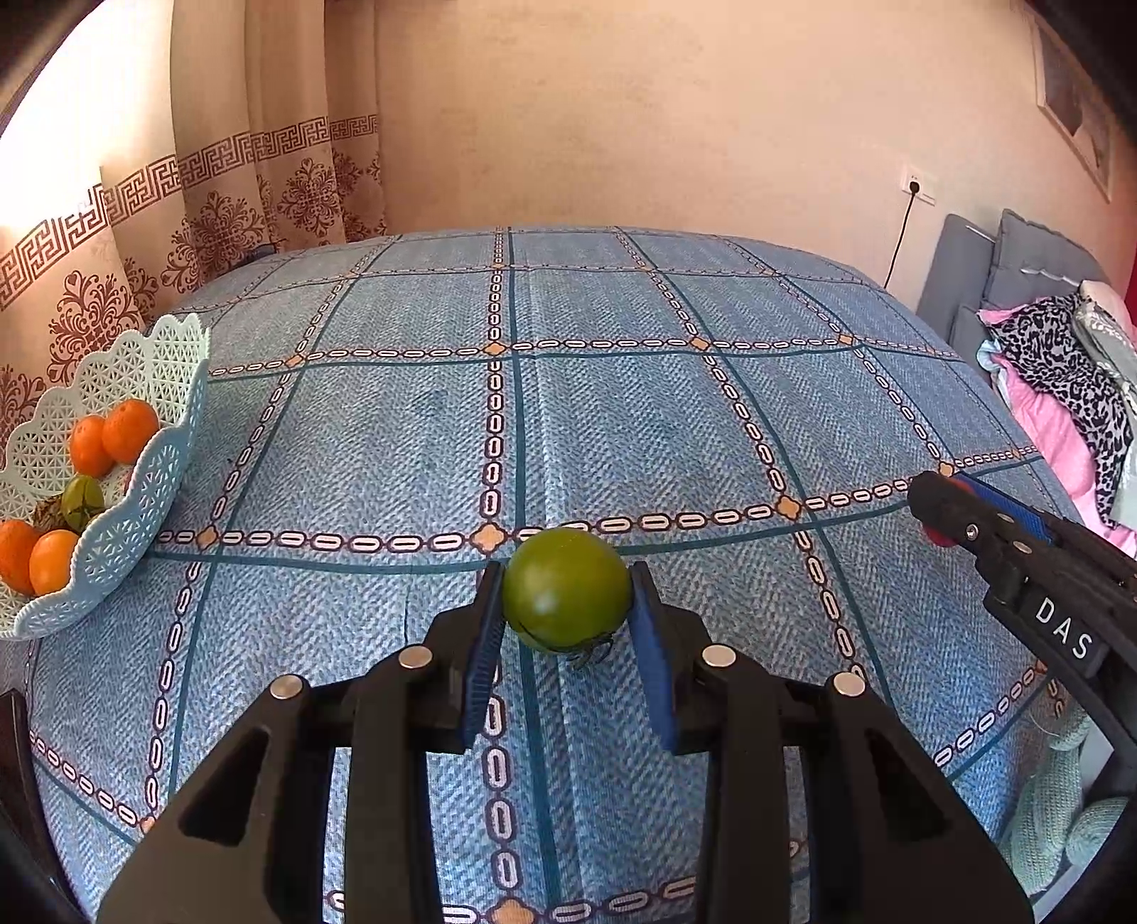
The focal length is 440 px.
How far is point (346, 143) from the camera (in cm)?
70.4
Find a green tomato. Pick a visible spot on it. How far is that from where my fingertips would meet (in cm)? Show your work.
Where the fingertips would meet: at (562, 579), depth ≈ 13.1 cm
Green tomato: at (566, 585), depth ≈ 10.1 cm
Ahead = object depth − fingertip depth = 10.1 − 13.1 = -3.0 cm
Right of the fingertips ≈ 0.1 cm
Down from the fingertips ≈ -0.6 cm
Straight-line distance = √(ahead² + right² + down²) = √((-3.0)² + 0.1² + (-0.6)²) = 3.1 cm
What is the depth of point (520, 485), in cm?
17.4
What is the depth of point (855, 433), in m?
0.203
